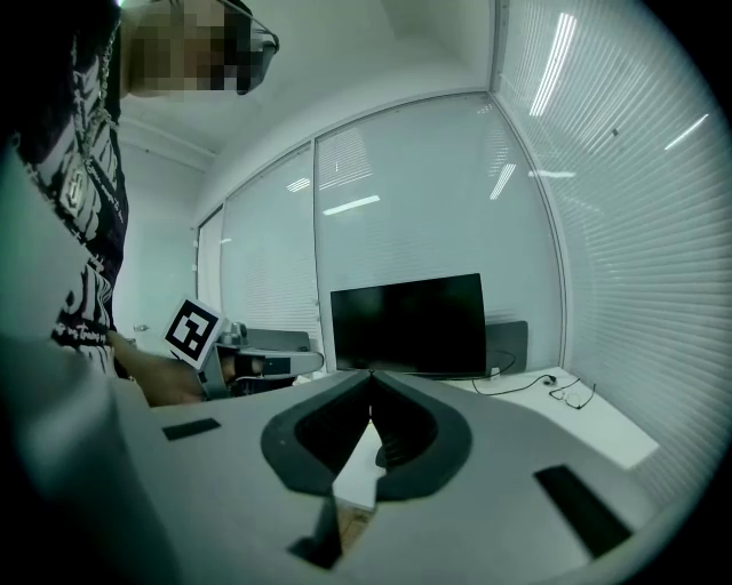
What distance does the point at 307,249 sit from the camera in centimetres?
100.6

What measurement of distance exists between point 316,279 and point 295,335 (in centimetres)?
37.1

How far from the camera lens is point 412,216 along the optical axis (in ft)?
2.58

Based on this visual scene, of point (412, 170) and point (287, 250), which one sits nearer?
point (412, 170)

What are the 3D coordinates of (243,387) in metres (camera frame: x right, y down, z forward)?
(-0.145, 0.114, 0.157)

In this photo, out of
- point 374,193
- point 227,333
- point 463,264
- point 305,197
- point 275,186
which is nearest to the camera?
point 227,333

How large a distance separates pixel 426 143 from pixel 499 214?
1.782 feet

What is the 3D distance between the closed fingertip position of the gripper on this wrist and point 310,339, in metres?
0.99

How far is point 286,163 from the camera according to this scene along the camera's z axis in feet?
3.66

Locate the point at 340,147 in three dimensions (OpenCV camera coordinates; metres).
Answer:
(-0.190, -0.931, 0.942)

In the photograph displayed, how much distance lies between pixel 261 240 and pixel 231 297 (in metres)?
0.66

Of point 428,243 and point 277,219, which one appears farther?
point 277,219

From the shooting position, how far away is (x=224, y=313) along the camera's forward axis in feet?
4.65

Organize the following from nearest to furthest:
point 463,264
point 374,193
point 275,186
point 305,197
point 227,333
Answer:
1. point 227,333
2. point 463,264
3. point 374,193
4. point 305,197
5. point 275,186

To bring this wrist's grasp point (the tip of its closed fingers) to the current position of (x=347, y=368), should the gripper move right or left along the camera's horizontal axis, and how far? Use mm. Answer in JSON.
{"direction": "left", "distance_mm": 91}

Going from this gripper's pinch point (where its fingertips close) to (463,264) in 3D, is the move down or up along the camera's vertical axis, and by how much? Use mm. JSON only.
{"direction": "up", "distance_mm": 162}

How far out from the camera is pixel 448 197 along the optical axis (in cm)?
72.0

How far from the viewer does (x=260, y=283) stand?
1.18 m

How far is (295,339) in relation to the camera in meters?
0.99

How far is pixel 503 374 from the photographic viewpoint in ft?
1.97

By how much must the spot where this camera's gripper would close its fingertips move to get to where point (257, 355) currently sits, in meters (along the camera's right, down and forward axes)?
(-0.114, 0.020, 0.056)

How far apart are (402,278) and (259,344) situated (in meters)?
1.14

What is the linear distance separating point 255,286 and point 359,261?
0.90 metres

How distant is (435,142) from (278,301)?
1.36 metres

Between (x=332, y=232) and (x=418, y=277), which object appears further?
(x=332, y=232)

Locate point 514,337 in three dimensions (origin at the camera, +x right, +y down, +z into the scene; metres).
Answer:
(0.608, 0.204, 0.586)

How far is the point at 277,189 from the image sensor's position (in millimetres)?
1137
